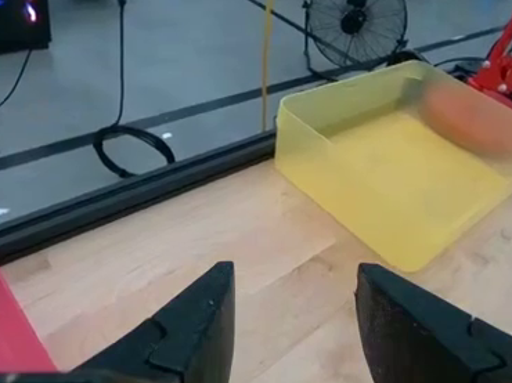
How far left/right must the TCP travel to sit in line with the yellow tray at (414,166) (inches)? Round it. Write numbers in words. right: seven inches
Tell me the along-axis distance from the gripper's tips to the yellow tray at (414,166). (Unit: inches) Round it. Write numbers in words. fifteen inches
